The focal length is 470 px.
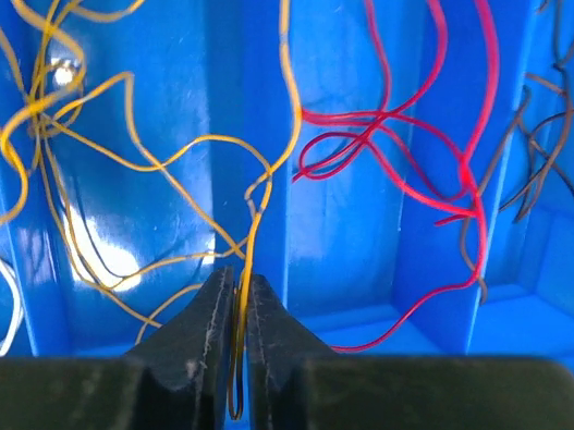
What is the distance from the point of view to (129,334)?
0.21 metres

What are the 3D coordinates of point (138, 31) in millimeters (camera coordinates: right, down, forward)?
(-55, -69, 173)

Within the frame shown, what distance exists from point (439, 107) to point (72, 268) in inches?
6.70

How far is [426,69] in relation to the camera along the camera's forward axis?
21.3cm

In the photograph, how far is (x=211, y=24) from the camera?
18.2 centimetres

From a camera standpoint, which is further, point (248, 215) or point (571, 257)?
point (571, 257)

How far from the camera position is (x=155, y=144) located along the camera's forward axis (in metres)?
0.19

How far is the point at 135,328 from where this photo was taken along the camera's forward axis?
0.21 metres

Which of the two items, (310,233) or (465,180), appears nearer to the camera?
(465,180)

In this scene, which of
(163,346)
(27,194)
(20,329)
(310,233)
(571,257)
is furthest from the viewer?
(571,257)

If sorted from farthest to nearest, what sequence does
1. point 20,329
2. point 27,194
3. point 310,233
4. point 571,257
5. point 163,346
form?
point 571,257 → point 310,233 → point 20,329 → point 27,194 → point 163,346

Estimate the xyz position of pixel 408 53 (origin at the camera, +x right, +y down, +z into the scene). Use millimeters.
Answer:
(53, -71, 214)

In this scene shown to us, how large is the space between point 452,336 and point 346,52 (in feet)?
0.43

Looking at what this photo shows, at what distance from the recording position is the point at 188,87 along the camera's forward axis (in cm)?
18.6

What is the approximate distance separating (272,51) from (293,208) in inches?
3.01

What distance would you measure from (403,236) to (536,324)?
79 millimetres

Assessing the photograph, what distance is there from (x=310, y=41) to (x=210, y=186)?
0.239ft

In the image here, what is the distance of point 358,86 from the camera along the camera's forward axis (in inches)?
8.30

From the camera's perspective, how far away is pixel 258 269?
0.611ft

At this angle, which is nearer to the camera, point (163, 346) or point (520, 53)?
point (163, 346)

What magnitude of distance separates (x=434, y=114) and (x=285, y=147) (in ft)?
0.28

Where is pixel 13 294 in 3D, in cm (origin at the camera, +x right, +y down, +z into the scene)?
(-11.3, 3.3, 18.4)

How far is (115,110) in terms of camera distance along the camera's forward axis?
17.9 centimetres
